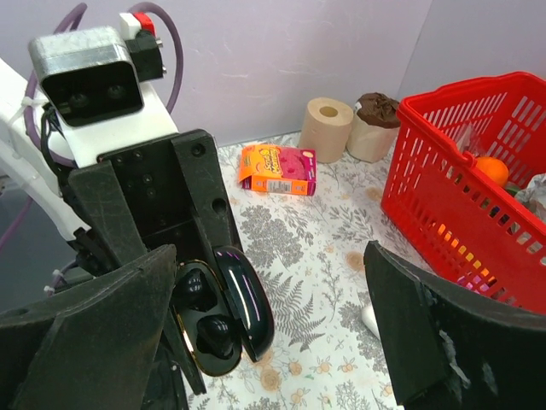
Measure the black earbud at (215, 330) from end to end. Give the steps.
Real size ≈ 1.7 cm
Opposite edges: (215, 315), (215, 355)
Size in pixels = 355 - 315 = 40 px
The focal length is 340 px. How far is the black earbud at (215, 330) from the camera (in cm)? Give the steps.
Depth = focal length × real size / size in pixels = 340 × 1.7 / 40 = 14.4 cm
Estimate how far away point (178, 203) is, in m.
0.202
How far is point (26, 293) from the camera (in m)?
0.531
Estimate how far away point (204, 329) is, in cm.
14.4
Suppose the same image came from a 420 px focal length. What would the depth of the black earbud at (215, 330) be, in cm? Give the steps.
Depth = focal length × real size / size in pixels = 420 × 1.7 / 40 = 17.9 cm
